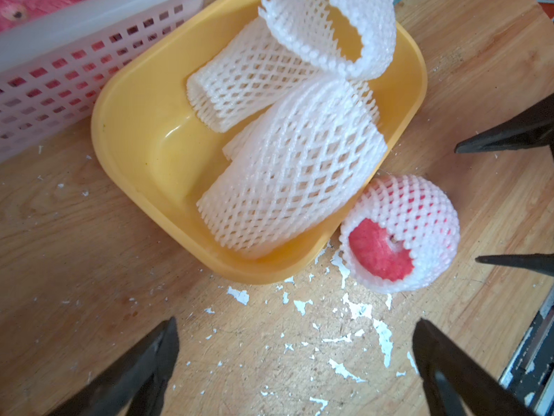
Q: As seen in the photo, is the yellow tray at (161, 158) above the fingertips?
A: Yes.
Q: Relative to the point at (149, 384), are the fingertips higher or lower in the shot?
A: Higher.
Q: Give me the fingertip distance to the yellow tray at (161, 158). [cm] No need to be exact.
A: Approximately 17 cm.
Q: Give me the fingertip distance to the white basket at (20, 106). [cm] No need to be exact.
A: Approximately 19 cm.
